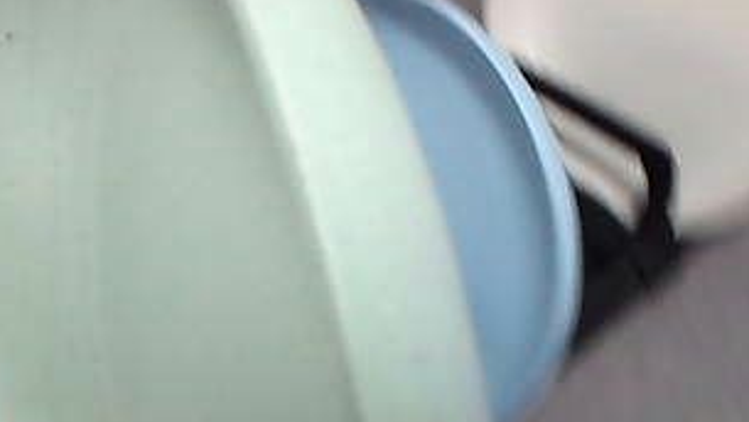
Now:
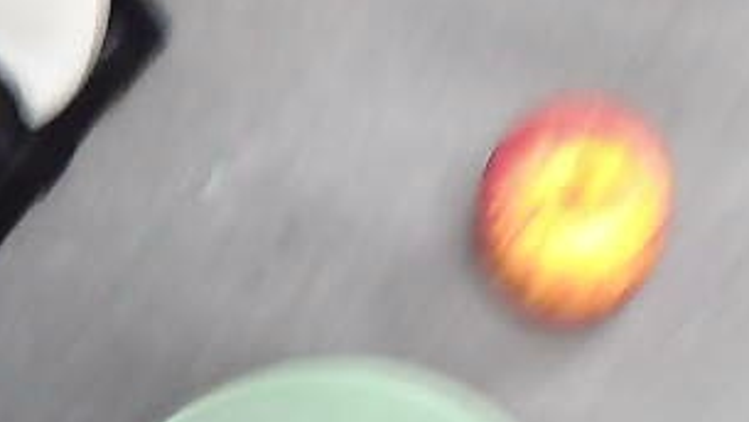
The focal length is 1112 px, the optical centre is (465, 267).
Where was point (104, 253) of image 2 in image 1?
[714, 372]
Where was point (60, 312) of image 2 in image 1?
[667, 417]
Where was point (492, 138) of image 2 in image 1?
out of view
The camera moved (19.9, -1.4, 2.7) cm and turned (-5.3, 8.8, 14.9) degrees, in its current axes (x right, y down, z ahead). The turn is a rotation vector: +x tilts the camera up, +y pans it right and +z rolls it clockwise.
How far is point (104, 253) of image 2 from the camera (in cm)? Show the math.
In image 1: (714, 372)
Lens distortion: small
Without the rotation = (714, 372) rotated by (5.3, -8.8, -14.9) degrees = (546, 225)
Parallax in x = 546 − 104 = 442 px
Pixels from centre = 546 − 465 = 81 px
Depth = (focal length × move right − pixels from centre × move ahead) / parallax = (1112 × 19.9 − 81 × 2.7) / 442 = (22128.8 − 218.7) / 442 = 21910.1 / 442 = 49.6 cm
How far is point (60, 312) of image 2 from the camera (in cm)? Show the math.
In image 1: (667, 417)
Lens distortion: small
Without the rotation = (667, 417) rotated by (5.3, -8.8, -14.9) degrees = (513, 279)
Parallax in x = 513 − 60 = 453 px
Pixels from centre = 513 − 465 = 48 px
Depth = (focal length × move right − pixels from centre × move ahead) / parallax = (1112 × 19.9 − 48 × 2.7) / 453 = (22128.8 − 129.6) / 453 = 21999.2 / 453 = 48.6 cm
